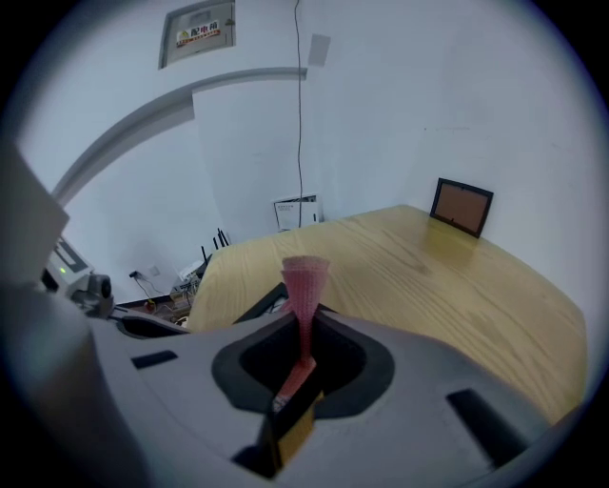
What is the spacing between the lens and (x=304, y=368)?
9.0 centimetres

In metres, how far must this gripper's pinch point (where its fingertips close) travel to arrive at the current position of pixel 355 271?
0.130

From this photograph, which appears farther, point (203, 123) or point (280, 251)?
point (203, 123)

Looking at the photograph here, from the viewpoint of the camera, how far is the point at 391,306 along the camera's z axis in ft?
0.485

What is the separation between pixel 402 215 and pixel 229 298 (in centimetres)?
45.0

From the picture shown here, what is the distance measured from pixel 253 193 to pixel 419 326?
3.046ft

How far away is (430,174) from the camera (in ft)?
1.021

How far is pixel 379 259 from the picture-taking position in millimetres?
223

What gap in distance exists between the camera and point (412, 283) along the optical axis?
6.66 inches

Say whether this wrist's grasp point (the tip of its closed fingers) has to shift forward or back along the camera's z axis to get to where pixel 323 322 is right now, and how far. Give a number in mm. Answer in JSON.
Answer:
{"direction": "back", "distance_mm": 23}

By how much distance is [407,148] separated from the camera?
349 millimetres

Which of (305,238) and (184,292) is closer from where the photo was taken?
(305,238)

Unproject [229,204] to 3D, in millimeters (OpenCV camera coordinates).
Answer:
(-477, -222, 821)

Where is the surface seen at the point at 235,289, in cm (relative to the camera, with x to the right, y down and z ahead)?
(-10.9, 7.6, 20.1)

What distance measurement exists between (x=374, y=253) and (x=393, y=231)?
10.3 centimetres

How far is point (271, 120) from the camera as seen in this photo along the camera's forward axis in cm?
66.9

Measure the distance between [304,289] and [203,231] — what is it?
1096 millimetres

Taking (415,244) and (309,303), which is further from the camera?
(415,244)

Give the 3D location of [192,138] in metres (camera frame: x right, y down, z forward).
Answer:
(-0.703, -0.627, 0.637)

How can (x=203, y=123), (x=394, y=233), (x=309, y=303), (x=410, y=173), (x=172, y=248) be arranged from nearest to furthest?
(x=309, y=303), (x=394, y=233), (x=410, y=173), (x=203, y=123), (x=172, y=248)

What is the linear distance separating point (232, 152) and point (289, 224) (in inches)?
21.96

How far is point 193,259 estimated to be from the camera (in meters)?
0.963

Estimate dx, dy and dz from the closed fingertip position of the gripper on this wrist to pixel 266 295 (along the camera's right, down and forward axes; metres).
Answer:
(-0.043, 0.018, 0.066)

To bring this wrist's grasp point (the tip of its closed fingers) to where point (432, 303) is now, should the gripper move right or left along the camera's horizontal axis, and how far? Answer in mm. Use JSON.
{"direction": "right", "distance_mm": 164}

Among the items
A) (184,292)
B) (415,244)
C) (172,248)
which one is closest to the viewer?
(415,244)

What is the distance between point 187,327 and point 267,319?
6.28 inches

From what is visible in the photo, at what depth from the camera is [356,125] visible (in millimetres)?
517
